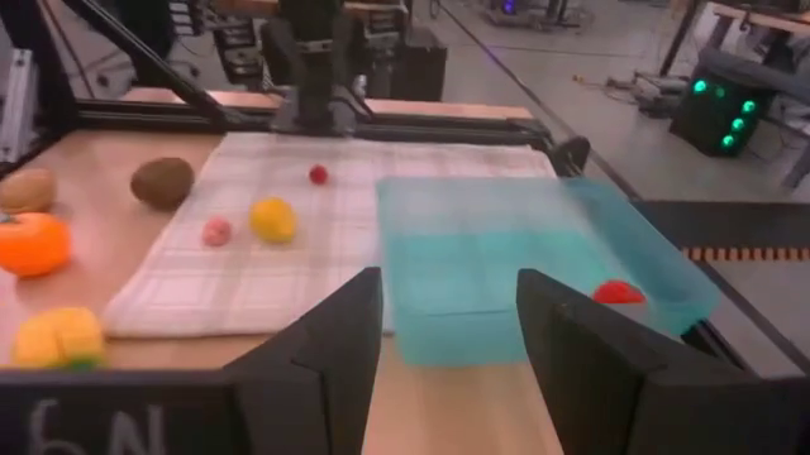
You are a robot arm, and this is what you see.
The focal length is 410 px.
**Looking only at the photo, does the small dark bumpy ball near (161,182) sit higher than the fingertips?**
yes

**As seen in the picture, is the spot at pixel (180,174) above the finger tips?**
yes

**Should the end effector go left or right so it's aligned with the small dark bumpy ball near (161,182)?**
left

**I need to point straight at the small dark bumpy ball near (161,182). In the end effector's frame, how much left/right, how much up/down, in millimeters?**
left: 275mm / down: 57mm

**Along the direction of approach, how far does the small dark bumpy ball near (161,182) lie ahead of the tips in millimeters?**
336mm

